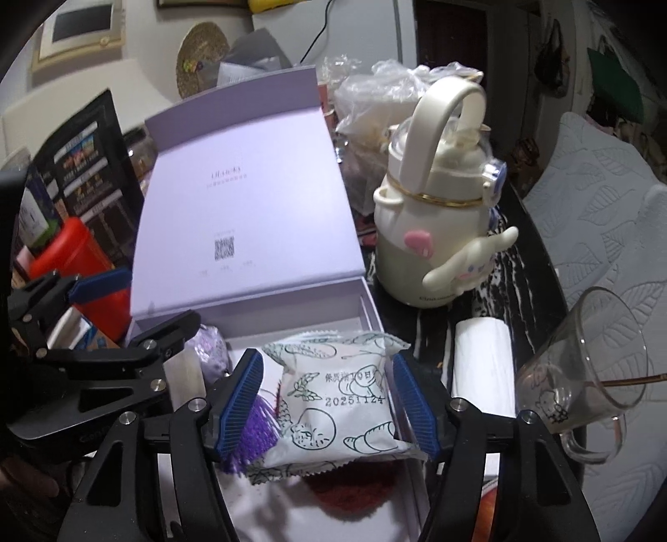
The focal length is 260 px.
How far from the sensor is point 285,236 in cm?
20.6

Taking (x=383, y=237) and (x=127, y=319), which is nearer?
(x=383, y=237)

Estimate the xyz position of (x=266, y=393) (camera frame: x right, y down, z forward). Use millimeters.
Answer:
(-51, 90, 194)

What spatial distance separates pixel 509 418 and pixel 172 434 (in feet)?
0.369

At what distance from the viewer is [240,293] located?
0.195 m

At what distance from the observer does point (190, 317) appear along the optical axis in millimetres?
138

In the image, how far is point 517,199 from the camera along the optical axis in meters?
0.352

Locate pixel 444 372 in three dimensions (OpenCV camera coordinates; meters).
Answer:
(0.098, 0.074, 0.193)

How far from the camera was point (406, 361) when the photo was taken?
4.06 inches

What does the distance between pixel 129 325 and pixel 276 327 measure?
0.212 m

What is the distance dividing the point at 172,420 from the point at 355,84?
32.2cm

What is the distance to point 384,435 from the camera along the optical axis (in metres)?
0.093

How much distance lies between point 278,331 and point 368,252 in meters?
0.133

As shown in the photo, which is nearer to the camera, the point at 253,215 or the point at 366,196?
the point at 253,215

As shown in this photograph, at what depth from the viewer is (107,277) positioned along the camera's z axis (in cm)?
13.7

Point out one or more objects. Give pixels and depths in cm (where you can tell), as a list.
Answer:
- box lid (241, 200): 21.9 cm
- cream handled bottle (438, 233): 15.8 cm
- white roll (483, 358): 16.8 cm
- glass mug (591, 367)
- white printed snack packet (337, 400): 10.3 cm

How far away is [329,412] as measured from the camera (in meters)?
0.100

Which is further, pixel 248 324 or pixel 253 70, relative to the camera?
pixel 253 70
